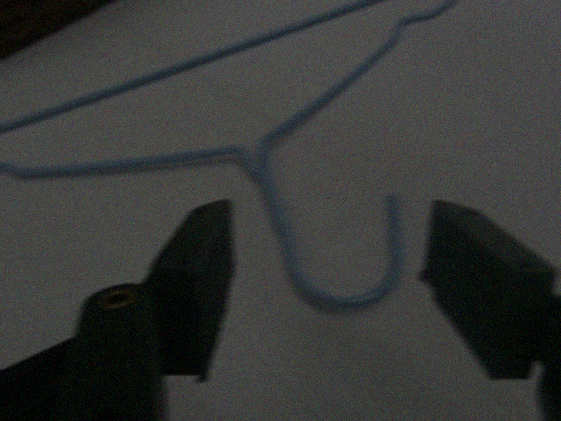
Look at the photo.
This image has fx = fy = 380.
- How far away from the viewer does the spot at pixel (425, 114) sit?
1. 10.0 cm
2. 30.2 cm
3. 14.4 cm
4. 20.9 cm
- 4
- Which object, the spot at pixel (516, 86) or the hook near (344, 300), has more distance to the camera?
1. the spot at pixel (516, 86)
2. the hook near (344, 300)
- 1
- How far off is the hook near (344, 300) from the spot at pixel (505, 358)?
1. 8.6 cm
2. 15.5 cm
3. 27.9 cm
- 1
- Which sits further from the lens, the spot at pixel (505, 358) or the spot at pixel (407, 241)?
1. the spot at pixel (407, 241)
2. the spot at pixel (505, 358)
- 1
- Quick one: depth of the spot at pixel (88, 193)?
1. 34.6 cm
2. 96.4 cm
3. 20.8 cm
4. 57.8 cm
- 3
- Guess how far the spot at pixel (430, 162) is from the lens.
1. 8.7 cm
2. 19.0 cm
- 2
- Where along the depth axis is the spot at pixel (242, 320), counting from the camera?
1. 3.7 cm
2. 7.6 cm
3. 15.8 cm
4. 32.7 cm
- 3
